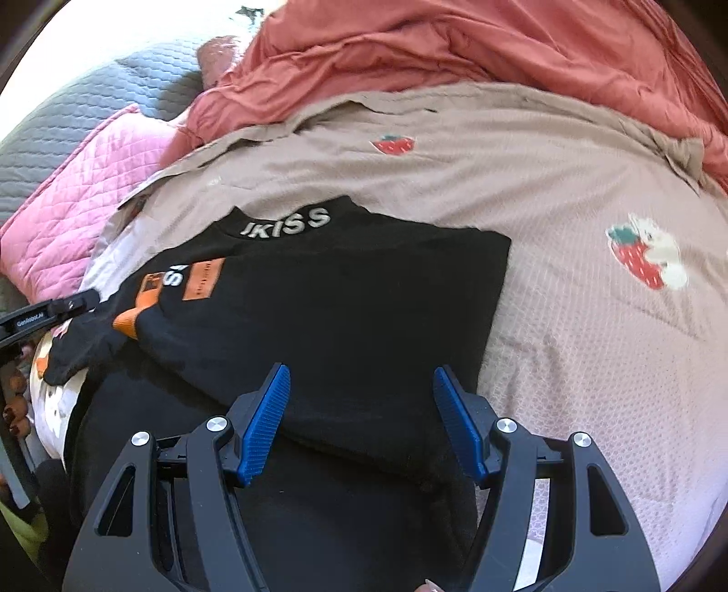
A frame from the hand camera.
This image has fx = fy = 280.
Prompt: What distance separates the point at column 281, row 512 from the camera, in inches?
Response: 4.5 inches

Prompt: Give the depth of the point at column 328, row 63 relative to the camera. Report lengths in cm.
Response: 36.7 centimeters

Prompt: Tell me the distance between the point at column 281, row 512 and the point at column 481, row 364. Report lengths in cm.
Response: 13.8 centimeters

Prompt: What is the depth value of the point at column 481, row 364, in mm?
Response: 139 millimeters

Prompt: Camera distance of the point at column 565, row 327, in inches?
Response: 5.5 inches

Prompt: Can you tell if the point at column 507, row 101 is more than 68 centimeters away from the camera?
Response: no

